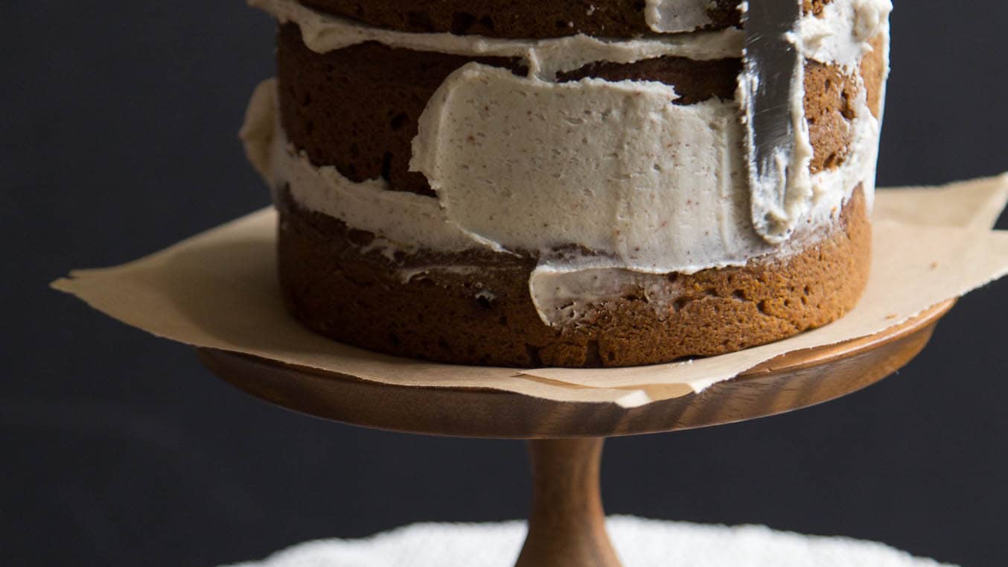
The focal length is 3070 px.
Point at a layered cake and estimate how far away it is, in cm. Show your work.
Position in the image: (561, 68)
Edge pixels: (251, 116), (888, 14)
Size in pixels = sqrt((888 - 251)^2 + (116 - 14)^2) = 645 px
Actual size: about 16.0 cm
Depth = focal length * actual size / size in pixels = 3070 * 16.0 / 645 = 76.2 cm
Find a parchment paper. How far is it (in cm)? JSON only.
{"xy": [261, 322], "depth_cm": 82.2}
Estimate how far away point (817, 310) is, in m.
0.797
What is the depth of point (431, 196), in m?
0.764
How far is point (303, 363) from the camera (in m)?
0.779
